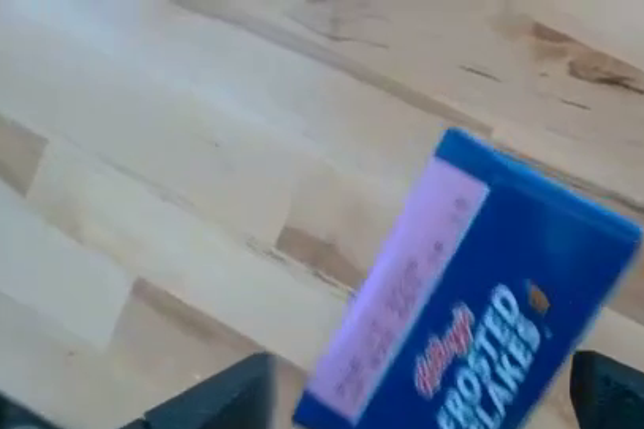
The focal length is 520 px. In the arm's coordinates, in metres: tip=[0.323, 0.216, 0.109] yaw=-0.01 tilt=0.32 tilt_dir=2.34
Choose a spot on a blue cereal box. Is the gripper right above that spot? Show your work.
Blue cereal box: pixel (505, 258)
Spot straight below the gripper: (463, 292)
Offset right in the image ≈ 0.015 m
Offset up in the image ≈ 0.024 m
Image right, in the arm's axes = (cos(yaw), sin(yaw)) = (cos(-0.01), sin(-0.01)) = (1.000, -0.010)
Image up, in the arm's axes = (-sin(yaw), cos(yaw)) = (0.010, 1.000)
Move = offset right × image right + offset up × image up = 0.015 × (1.000, -0.010) + 0.024 × (0.010, 1.000) = (0.015, 0.024) m
Goal = tip + move = (0.323, 0.216) + (0.015, 0.024) = (0.338, 0.240) m
Distance to move = √(0.015² + 0.024²) = 0.028 m
Lined up (within 0.02 m)? 0.028 ≥ 0.02, so no
